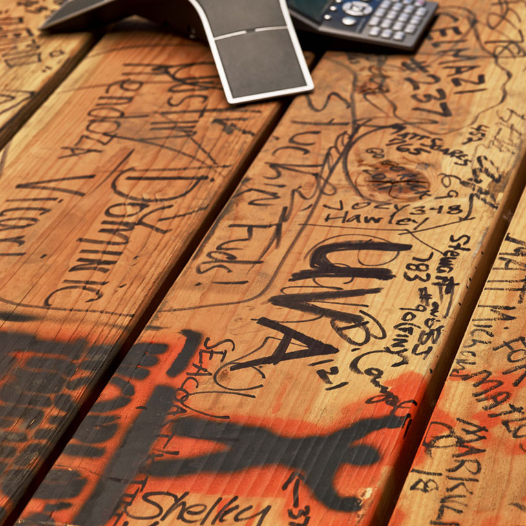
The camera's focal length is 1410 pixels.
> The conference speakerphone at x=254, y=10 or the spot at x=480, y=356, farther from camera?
the conference speakerphone at x=254, y=10
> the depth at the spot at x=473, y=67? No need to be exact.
123 centimeters
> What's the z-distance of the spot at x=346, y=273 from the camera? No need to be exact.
104 centimeters
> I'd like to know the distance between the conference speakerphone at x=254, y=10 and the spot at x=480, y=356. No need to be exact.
41 centimeters
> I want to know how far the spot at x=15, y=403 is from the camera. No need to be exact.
98 centimeters
